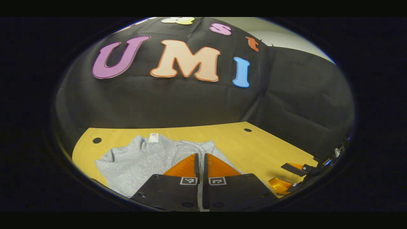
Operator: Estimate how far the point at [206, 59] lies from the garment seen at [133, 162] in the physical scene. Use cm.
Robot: 64.7
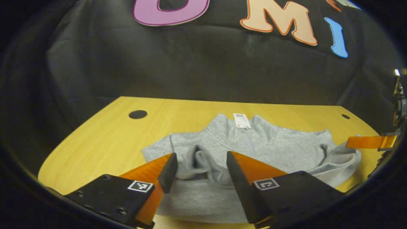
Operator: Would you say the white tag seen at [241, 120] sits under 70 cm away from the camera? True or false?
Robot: True.
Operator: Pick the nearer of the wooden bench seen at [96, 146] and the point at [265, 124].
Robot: wooden bench seen at [96, 146]
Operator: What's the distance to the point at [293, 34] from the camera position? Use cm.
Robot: 34.8
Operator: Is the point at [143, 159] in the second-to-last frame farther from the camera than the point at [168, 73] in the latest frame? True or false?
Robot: False.
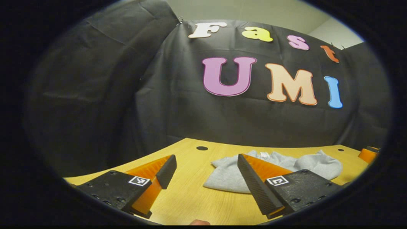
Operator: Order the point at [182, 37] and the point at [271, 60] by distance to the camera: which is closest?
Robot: point at [271, 60]
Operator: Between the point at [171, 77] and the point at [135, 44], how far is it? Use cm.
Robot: 36.8
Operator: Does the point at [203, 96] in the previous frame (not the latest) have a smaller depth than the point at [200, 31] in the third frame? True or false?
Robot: True.
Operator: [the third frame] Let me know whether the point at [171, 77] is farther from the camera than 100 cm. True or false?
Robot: False.
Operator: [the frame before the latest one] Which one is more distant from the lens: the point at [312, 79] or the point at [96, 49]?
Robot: point at [312, 79]
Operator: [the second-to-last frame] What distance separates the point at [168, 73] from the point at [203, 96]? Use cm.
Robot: 16.6
